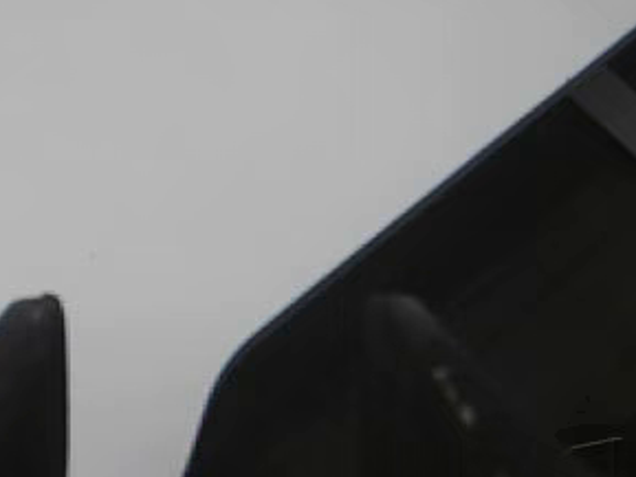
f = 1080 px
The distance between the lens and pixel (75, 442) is 328 mm.
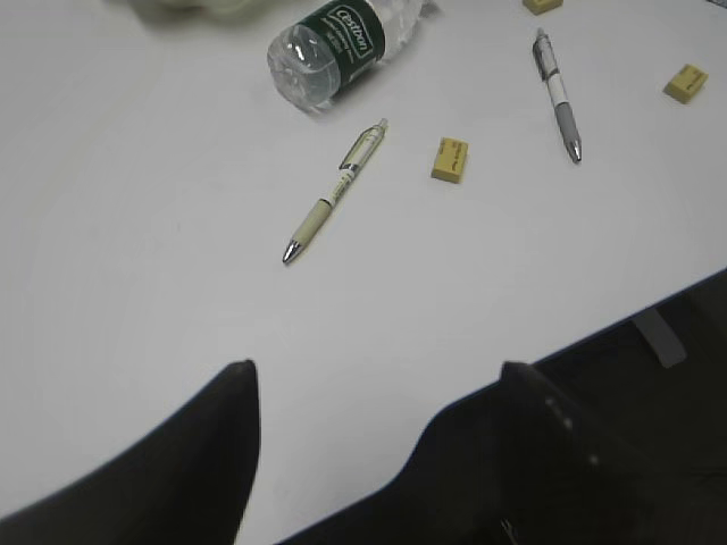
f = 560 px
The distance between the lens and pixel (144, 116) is 441 mm.
